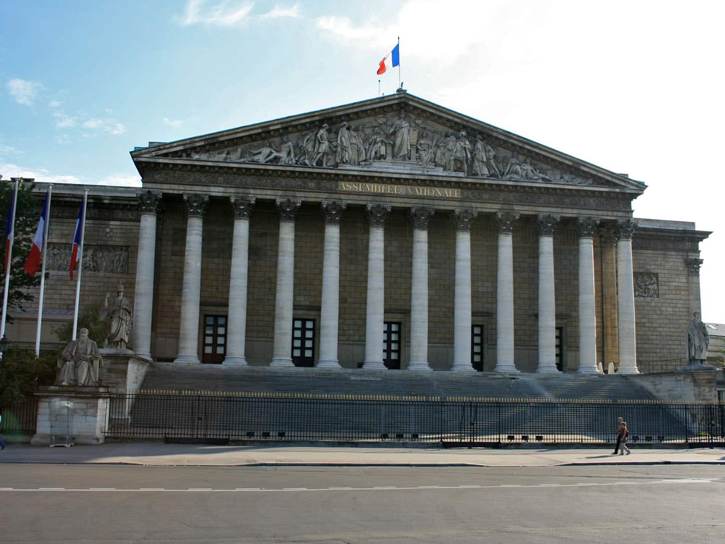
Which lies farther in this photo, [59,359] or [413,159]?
[413,159]

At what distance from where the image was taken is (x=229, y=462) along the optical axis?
2083 cm

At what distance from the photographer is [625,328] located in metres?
42.8

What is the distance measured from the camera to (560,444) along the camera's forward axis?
2772cm

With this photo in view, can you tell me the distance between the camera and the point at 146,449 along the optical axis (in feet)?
78.0

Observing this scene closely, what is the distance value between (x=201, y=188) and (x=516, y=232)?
18000mm

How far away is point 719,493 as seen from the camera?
15.8m

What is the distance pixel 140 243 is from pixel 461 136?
17551 millimetres

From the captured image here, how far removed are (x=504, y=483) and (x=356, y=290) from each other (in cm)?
2766

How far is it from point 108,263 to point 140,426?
66.8ft

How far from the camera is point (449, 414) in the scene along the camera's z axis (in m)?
31.1

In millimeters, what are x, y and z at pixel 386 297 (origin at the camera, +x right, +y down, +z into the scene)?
(1367, 1420, 44579)

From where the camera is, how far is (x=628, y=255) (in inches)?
1712

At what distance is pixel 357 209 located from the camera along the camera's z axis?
4366 cm

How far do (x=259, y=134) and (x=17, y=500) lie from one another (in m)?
29.8

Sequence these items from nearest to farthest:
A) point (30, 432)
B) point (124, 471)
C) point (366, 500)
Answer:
1. point (366, 500)
2. point (124, 471)
3. point (30, 432)

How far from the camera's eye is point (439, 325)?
44.7 meters

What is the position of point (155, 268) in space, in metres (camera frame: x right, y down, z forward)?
(-11.06, -0.19, 42.87)

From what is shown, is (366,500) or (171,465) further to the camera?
(171,465)

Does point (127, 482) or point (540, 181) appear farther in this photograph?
point (540, 181)

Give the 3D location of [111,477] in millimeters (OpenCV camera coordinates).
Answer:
(-5277, 4313, 16856)

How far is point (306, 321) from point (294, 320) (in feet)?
2.36

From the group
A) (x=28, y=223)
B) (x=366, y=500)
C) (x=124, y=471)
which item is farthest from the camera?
(x=28, y=223)
